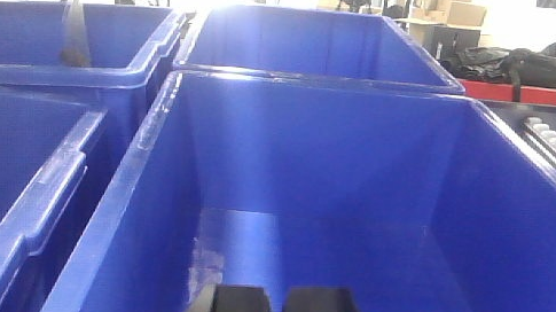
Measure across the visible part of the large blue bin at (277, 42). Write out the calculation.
Actual span ≈ 34.2 cm
Edge pixels: (187, 35), (431, 56)
Span in pixels = √((431 − 187)² + (56 − 35)²) = 245 px
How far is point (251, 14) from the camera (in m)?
1.034
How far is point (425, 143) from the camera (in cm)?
64.3
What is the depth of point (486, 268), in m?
0.538
